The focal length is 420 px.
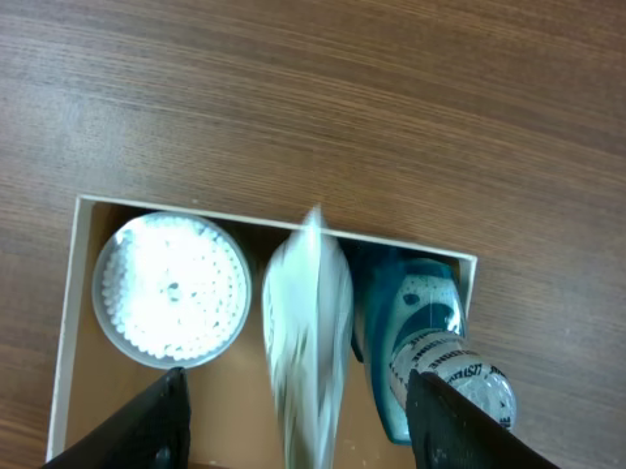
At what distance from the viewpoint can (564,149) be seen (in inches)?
11.67

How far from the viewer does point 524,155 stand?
296 millimetres

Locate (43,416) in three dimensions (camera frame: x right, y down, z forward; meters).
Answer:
(-0.193, 0.130, 0.298)

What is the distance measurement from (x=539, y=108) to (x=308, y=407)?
26.8 centimetres

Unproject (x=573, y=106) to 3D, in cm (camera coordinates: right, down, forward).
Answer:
(18.2, -9.0, 29.5)

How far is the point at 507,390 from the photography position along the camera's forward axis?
126 millimetres

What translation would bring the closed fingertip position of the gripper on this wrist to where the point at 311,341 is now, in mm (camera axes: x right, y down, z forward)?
(0, 0, 41)

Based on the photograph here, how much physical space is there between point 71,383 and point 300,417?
0.131 metres

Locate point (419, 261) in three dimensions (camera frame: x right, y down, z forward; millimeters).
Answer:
(45, 11, 180)

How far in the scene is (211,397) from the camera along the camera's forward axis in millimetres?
297

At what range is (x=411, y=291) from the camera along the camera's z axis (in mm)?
167

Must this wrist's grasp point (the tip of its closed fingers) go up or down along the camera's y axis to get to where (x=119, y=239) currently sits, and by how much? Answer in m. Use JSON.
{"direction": "up", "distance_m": 0.032}

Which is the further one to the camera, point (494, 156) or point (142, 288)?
point (494, 156)

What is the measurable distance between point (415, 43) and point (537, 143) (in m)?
0.111

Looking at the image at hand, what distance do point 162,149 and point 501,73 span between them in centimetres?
24.1

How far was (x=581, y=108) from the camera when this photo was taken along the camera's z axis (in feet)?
0.969

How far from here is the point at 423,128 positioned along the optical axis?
294 mm

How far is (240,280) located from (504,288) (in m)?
0.193

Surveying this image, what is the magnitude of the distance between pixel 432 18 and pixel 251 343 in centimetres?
25.8

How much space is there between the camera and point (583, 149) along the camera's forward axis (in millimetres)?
297

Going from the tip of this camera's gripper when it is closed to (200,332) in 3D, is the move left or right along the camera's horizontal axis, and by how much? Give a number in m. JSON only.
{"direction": "left", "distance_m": 0.056}

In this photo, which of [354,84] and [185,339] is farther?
[354,84]

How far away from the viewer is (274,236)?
292 millimetres

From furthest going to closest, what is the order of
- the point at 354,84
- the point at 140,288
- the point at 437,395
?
the point at 354,84, the point at 140,288, the point at 437,395

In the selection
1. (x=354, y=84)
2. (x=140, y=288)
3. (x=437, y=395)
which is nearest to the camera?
(x=437, y=395)

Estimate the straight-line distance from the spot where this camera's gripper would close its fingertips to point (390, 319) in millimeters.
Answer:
81

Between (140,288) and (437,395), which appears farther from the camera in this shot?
(140,288)
